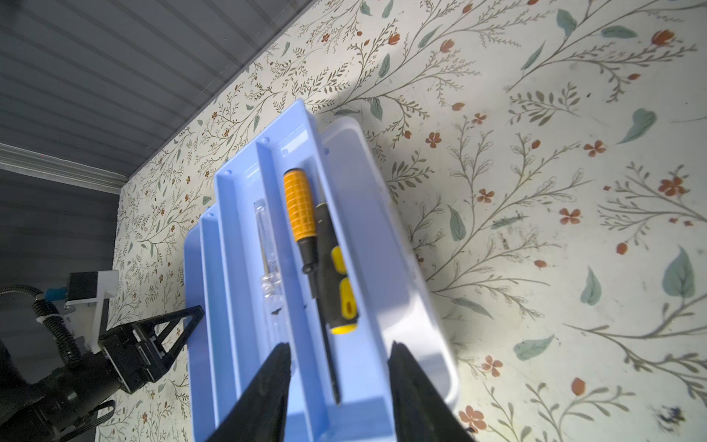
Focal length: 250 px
Is the separation between the tool box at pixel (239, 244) and the tool tip below 59 centimetres? Yes or no?

yes

